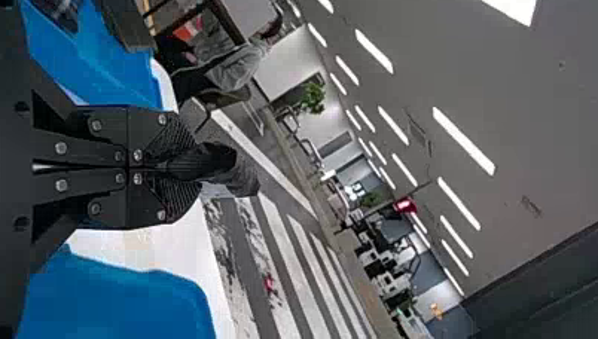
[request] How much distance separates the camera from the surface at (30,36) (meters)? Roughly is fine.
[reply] 0.40 meters
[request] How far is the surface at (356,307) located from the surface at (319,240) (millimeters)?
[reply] 1280 millimeters
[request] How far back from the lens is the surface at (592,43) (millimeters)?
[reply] 1913 millimeters
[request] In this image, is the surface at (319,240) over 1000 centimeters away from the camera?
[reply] Nope
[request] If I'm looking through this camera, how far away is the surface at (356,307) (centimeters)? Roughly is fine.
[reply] 547 centimeters
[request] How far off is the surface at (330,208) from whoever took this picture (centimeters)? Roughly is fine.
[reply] 784 centimeters
